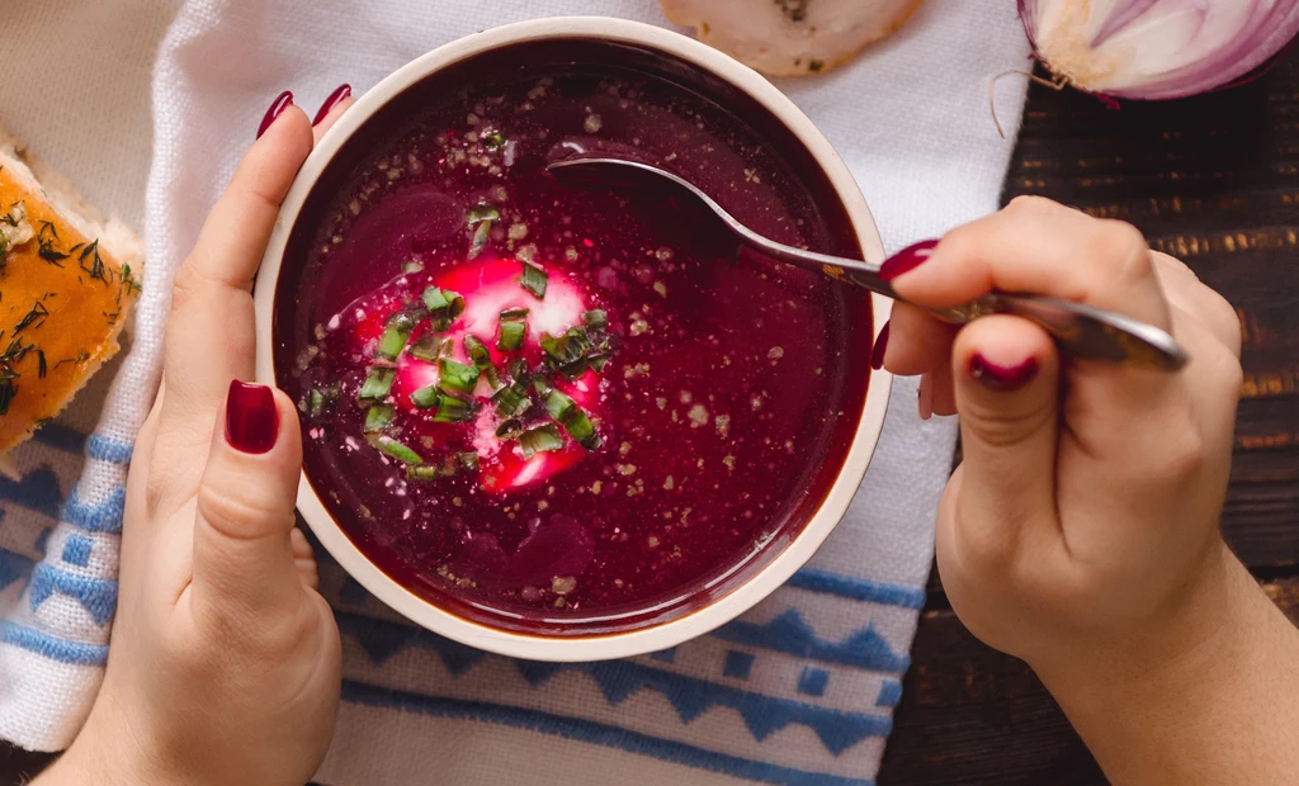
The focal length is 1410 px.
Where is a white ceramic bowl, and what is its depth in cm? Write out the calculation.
Position in the image: (837, 484)
Endpoints: (557, 17), (614, 657)
Size in the image = sqrt((614 - 557)^2 + (657 - 17)^2) = 643 px
Real size: about 18.4 cm
Distance from the camera = focal length * real size / size in the image = 1410 * 18.4 / 643 = 40.3 cm
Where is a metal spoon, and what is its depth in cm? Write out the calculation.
Position in the image: (1035, 308)
Endpoints: (552, 162), (1181, 365)
Size in the image = sqrt((1181 - 552)^2 + (365 - 162)^2) = 661 px
Real size: about 14.4 cm
Distance from the camera = focal length * real size / size in the image = 1410 * 14.4 / 661 = 30.7 cm
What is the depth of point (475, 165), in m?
0.409
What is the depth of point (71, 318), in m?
0.433
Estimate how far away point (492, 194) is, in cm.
40.8
